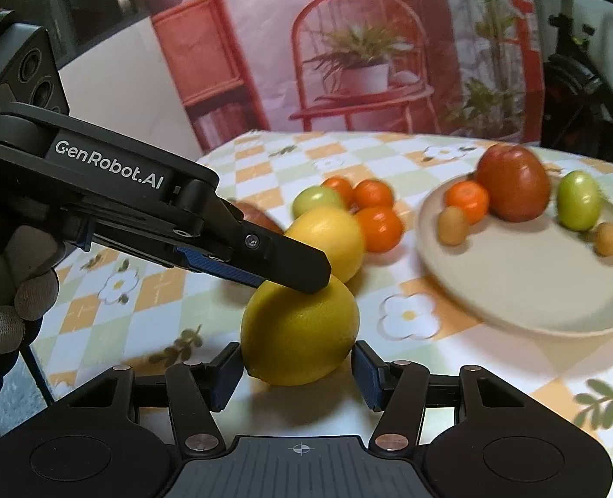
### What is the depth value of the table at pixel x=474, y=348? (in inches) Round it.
approx. 6 inches

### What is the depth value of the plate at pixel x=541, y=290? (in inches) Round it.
approx. 7 inches

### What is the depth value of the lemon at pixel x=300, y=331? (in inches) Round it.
approx. 5 inches

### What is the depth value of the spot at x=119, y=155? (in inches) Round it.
approx. 3 inches

